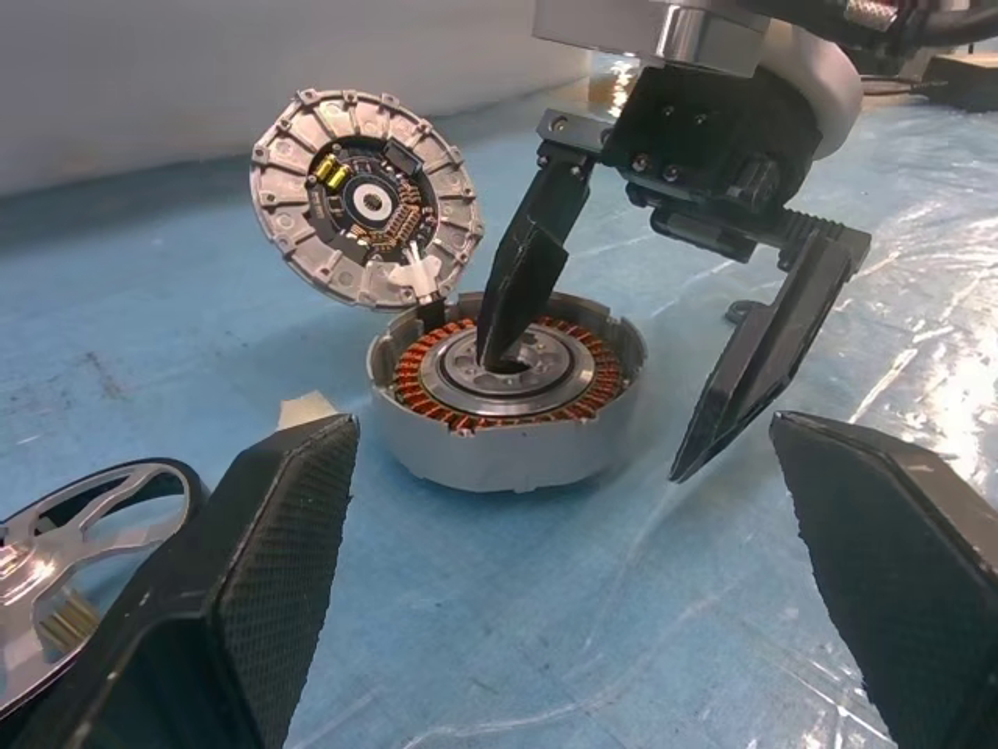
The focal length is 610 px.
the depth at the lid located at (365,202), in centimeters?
Approx. 22.9 centimeters.
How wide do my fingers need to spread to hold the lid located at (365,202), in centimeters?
Approx. 8.5 centimeters.
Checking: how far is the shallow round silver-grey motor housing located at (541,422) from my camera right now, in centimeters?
Approx. 18.3 centimeters.
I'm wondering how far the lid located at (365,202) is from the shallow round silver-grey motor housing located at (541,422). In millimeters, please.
Approx. 111 millimeters.
